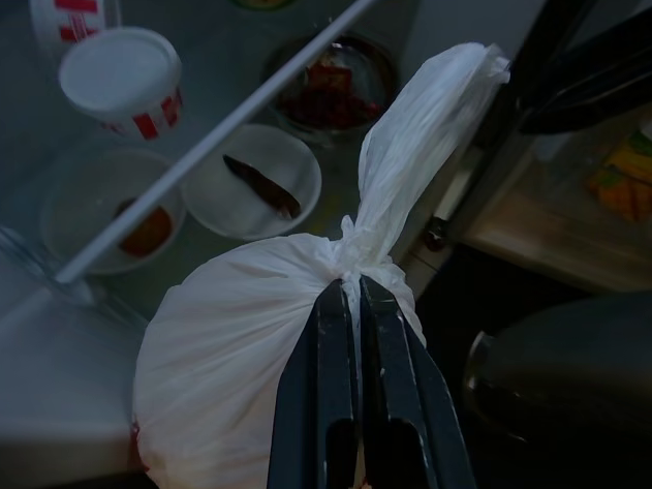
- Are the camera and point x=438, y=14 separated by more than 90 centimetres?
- No.
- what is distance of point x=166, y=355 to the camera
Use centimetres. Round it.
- About 13 centimetres.
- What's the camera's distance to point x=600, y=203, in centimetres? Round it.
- About 50 centimetres.
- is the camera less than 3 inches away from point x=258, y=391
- No.
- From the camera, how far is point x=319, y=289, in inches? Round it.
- About 5 inches.
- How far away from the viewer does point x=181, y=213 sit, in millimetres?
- About 479 millimetres.
